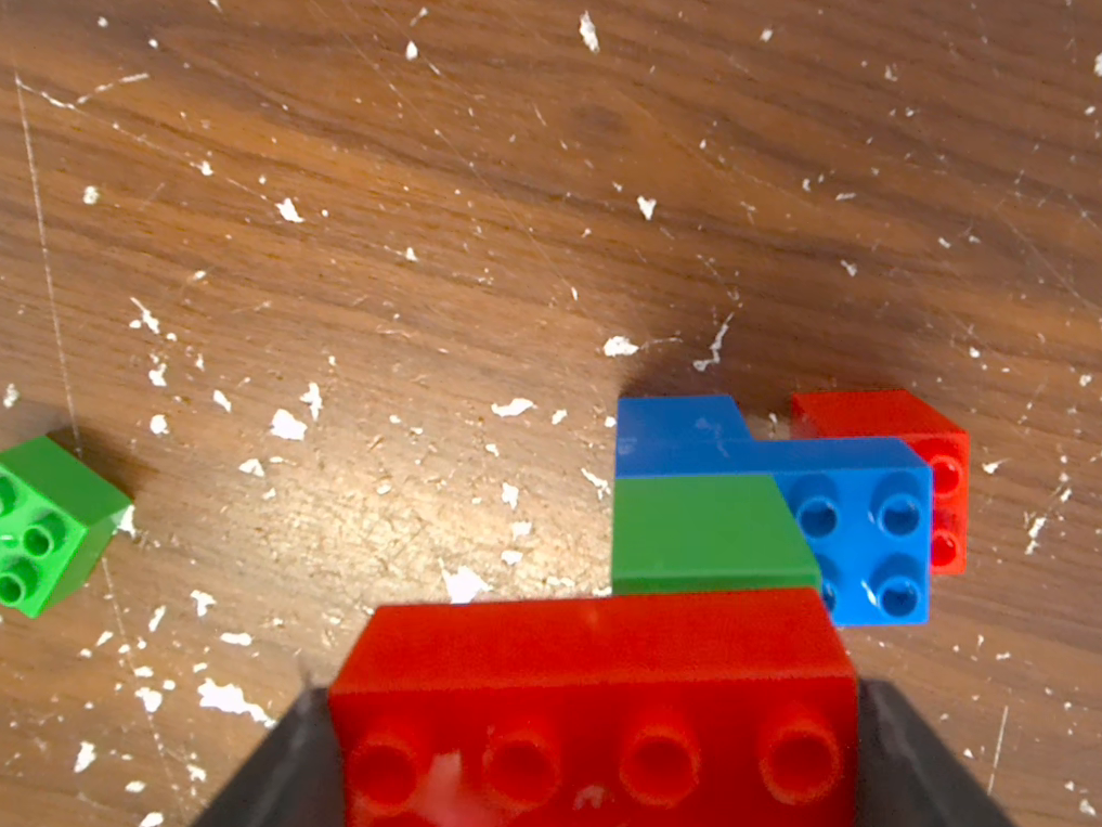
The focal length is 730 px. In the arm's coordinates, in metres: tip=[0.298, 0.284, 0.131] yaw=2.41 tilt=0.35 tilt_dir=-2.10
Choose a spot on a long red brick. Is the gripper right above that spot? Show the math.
Long red brick: at (592, 802)
Going straight down, the gripper lands at: (581, 736)
Offset right in the picture ~ 0.002 m
Offset up in the picture ~ 0.001 m
Picture right, in the arm's axes = (cos(yaw), sin(yaw)) = (cos(2.41), sin(2.41)) = (-0.744, 0.668)
Picture up, in the arm's axes = (-sin(yaw), cos(yaw)) = (-0.668, -0.744)
Move = offset right * picture right + offset up * picture up = 0.002 * (-0.744, 0.668) + 0.001 * (-0.668, -0.744) = (-0.002, 0.001) m
Goal = tip + move = (0.298, 0.284) + (-0.002, 0.001) = (0.296, 0.285) m
Length of the move = sqrt((-0.002)**2 + 0.001**2) = 0.002 m
Lined up (within 0.02 m)? 0.002 < 0.02, so yes
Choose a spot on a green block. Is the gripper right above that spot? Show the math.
Green block: at (704, 530)
Going straight down, the gripper lands at: (581, 736)
Offset right in the picture ~ 0.019 m
Offset up in the picture ~ 0.015 m
Picture right, in the arm's axes = (cos(yaw), sin(yaw)) = (cos(2.41), sin(2.41)) = (-0.744, 0.668)
Picture up, in the arm's axes = (-sin(yaw), cos(yaw)) = (-0.668, -0.744)
Move = offset right * picture right + offset up * picture up = 0.019 * (-0.744, 0.668) + 0.015 * (-0.668, -0.744) = (-0.024, 0.002) m
Goal = tip + move = (0.298, 0.284) + (-0.024, 0.002) = (0.274, 0.286) m
Length of the move = sqrt((-0.024)**2 + 0.002**2) = 0.024 m
Lined up (within 0.02 m)? 0.024 >= 0.02, so no
